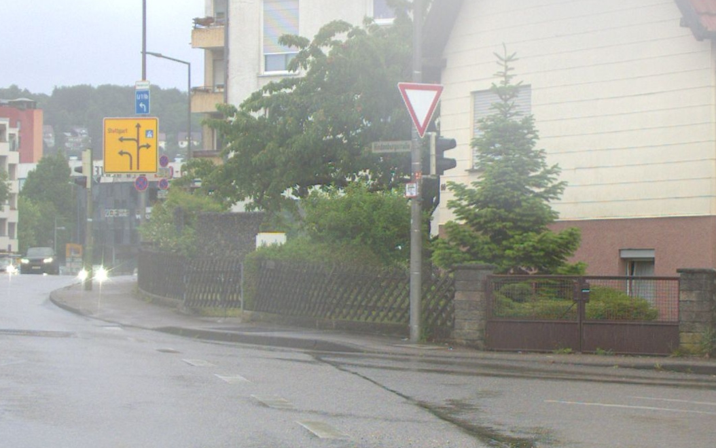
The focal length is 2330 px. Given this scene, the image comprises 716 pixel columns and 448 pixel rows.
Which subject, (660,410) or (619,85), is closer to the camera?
(660,410)

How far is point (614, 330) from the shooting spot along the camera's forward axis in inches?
1182

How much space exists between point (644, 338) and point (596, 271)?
234 centimetres

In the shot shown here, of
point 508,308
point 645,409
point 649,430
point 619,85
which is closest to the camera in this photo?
point 649,430

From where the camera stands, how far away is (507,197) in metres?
32.2

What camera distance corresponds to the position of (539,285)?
31.7m

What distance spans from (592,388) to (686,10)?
11.8 m

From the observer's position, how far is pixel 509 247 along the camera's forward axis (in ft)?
105

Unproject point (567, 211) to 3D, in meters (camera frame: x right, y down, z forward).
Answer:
(2.89, -0.16, 32.30)

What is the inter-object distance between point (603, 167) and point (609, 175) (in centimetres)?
15

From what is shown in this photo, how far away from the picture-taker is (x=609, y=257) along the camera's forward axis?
35.3 m

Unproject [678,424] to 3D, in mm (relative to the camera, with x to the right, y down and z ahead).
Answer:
(2600, 1616, 18944)

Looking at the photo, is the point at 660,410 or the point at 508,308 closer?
the point at 660,410

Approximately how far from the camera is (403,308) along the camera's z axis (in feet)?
107

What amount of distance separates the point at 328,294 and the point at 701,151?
18.9 feet

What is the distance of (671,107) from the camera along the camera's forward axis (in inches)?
1345

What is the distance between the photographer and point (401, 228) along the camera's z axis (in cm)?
3629

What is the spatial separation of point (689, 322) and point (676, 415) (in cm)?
985

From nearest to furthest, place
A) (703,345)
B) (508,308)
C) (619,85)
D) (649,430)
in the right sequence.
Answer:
1. (649,430)
2. (703,345)
3. (508,308)
4. (619,85)

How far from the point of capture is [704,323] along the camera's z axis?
95.2 feet

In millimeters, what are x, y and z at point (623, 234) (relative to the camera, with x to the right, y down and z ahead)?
(3987, 167, 35079)

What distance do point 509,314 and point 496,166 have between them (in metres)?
2.37
